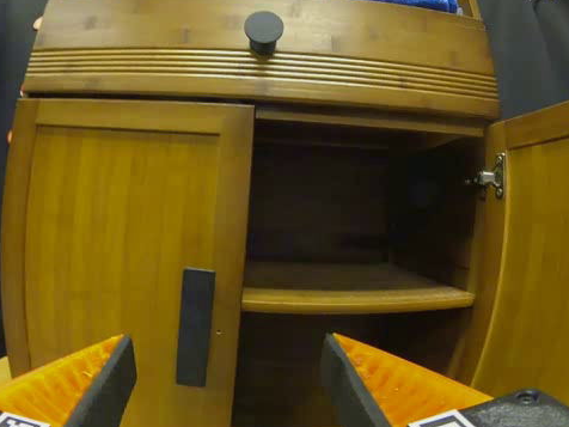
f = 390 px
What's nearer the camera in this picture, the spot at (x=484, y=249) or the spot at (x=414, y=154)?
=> The spot at (x=484, y=249).
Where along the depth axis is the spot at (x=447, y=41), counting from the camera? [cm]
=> 37.7 centimeters.
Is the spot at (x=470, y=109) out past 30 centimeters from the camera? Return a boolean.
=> True
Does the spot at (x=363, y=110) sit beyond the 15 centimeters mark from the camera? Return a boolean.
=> True
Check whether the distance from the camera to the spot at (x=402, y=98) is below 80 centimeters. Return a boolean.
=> True
